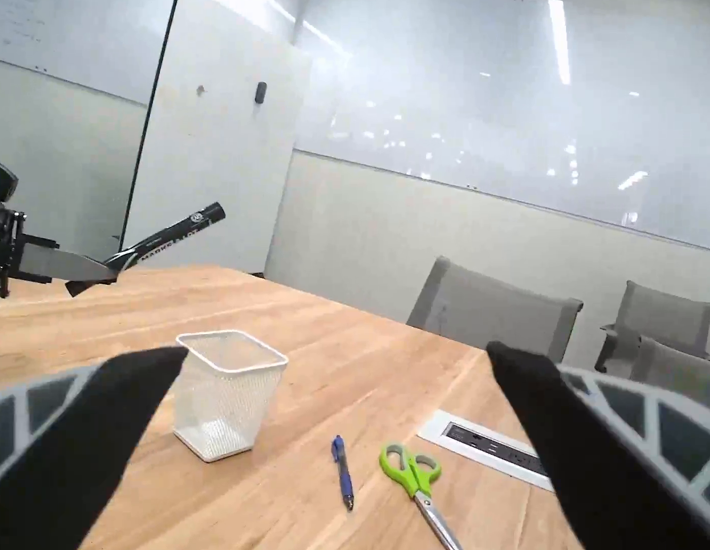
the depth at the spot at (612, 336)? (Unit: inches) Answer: Estimated at 94.4 in.
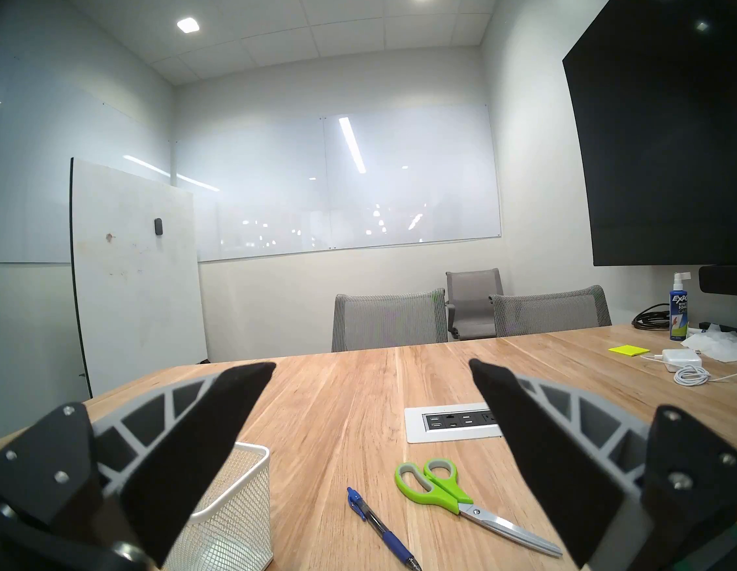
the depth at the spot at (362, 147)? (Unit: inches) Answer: Estimated at 108.1 in.
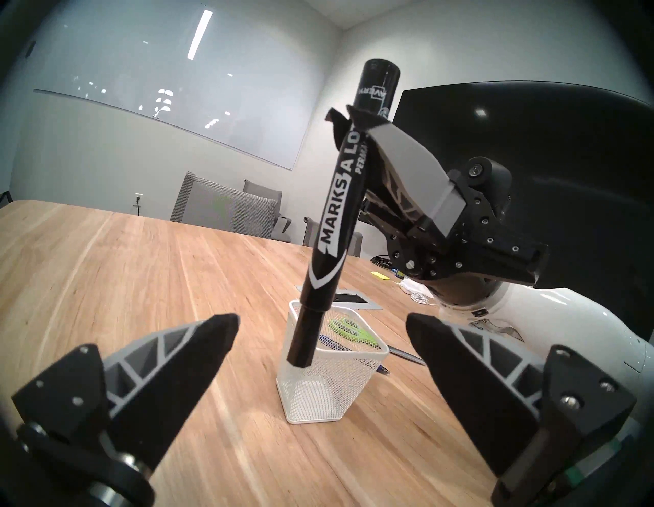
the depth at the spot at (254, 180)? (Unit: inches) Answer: Estimated at 104.5 in.
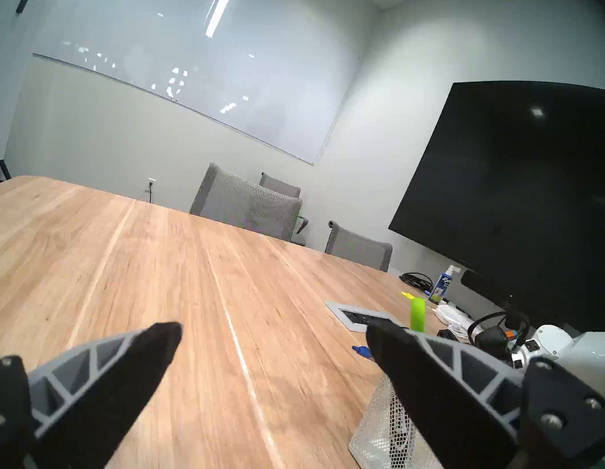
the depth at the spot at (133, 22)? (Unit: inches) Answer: Estimated at 74.0 in.
